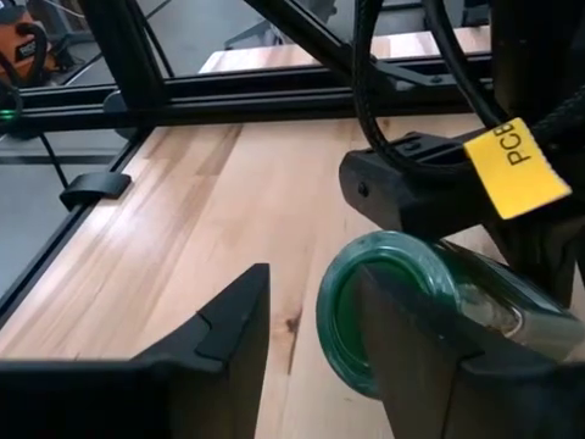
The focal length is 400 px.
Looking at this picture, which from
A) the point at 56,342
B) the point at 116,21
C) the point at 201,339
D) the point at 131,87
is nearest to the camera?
the point at 201,339

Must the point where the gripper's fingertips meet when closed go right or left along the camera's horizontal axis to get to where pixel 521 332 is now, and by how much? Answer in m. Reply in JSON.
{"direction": "right", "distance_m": 0.065}

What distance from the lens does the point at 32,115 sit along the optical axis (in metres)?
0.404

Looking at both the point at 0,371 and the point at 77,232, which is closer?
the point at 0,371

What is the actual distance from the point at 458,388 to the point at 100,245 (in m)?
0.259

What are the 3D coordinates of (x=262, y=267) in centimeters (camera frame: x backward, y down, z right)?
(-10.3, 1.2, -0.8)

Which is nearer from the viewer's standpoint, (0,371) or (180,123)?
(0,371)

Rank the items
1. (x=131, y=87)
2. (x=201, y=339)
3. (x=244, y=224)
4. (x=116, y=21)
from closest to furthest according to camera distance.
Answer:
(x=201, y=339), (x=244, y=224), (x=116, y=21), (x=131, y=87)

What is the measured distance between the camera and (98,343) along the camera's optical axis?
211 millimetres

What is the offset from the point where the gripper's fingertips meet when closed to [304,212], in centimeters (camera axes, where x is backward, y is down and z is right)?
(-15.5, -2.3, 0.1)

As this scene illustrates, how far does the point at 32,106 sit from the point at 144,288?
13.12 inches

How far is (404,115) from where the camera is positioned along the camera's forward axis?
0.332 m

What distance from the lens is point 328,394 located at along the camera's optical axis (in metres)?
0.178

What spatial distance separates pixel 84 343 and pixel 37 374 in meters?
0.207

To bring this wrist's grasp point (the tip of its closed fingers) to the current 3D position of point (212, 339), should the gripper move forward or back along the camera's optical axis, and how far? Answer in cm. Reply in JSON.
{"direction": "back", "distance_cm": 4.5}

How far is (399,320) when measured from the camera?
0.082 m

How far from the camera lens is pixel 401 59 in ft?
1.216

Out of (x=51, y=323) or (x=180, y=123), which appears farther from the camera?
(x=180, y=123)

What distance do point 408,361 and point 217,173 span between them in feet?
0.825

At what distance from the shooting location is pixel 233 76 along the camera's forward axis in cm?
38.8

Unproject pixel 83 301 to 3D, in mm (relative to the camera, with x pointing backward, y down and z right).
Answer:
(-233, 50, -126)

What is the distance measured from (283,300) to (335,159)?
12.9 cm

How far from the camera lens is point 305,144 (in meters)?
0.321

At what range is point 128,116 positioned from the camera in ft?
1.246

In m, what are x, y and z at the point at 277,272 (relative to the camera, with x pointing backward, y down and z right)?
(-0.231, 0.031, -0.009)

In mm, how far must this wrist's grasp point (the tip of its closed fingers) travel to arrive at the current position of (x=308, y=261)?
124

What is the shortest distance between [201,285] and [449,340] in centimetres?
18.4
